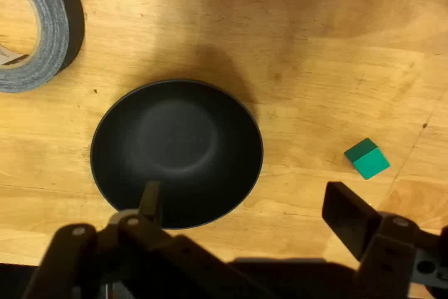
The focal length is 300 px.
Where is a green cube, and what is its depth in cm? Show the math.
Location: (370, 162)
Edges: (356, 144), (377, 174)
Size in pixels = √((377 - 356)² + (174 - 144)²) = 37 px
True size ≈ 4.3 cm
Distance from the camera = focal length × true size / size in pixels = 300 × 4.3 / 37 = 34.9 cm
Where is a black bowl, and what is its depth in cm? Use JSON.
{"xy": [178, 137], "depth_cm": 35.9}
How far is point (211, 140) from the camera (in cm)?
36.3
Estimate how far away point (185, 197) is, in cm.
36.8
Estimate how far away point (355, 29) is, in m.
0.308
